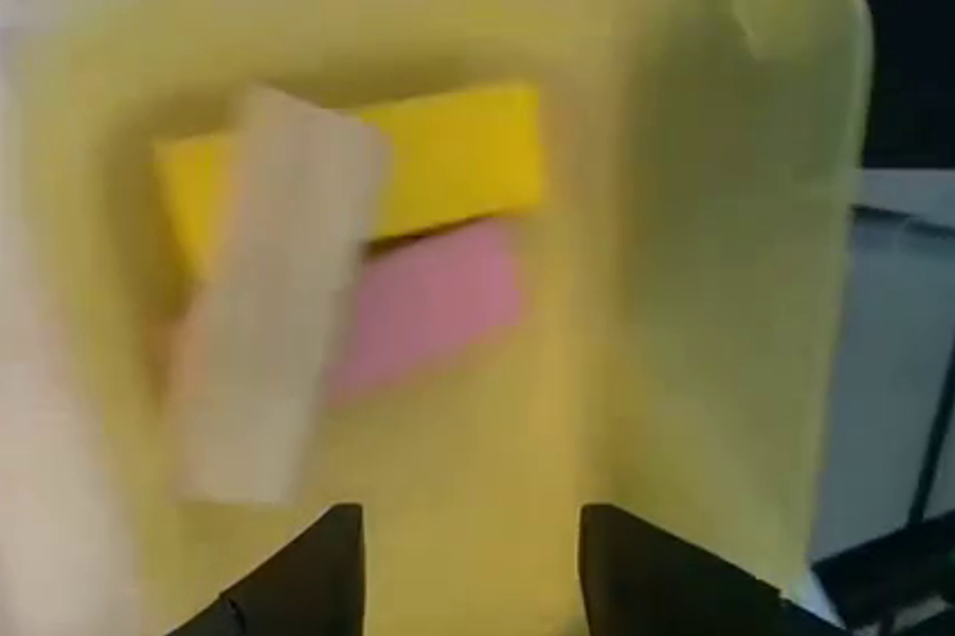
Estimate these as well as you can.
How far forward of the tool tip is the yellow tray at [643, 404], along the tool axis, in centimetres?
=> 8.1
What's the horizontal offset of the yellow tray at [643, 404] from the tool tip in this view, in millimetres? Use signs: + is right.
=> 52
